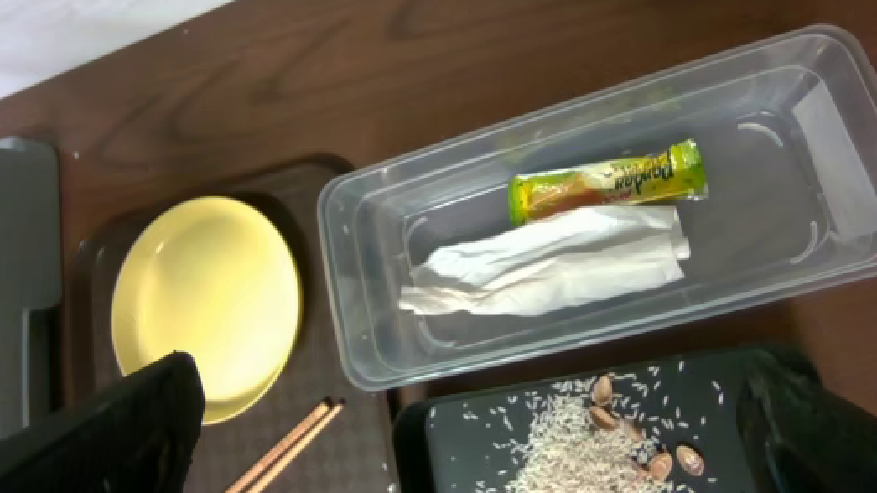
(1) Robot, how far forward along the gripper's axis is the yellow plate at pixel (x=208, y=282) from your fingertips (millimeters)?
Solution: About 329 millimeters
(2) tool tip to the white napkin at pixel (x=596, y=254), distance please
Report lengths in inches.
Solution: About 10.9 inches
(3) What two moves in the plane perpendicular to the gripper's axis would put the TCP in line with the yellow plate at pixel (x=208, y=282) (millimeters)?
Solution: Left by 224 millimeters, then down by 188 millimeters
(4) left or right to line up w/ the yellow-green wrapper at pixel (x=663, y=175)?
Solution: Right
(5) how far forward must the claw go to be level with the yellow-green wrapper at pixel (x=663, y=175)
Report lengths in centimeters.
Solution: About 26.8 centimeters
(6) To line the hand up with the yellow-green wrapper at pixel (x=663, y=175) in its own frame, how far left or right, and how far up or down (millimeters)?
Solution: Right by 132 millimeters, then down by 62 millimeters
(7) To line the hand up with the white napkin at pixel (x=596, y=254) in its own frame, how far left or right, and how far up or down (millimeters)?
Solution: Right by 86 millimeters, then down by 108 millimeters
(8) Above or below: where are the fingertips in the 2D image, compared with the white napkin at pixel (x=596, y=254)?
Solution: Below
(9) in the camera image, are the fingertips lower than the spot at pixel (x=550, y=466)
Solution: No
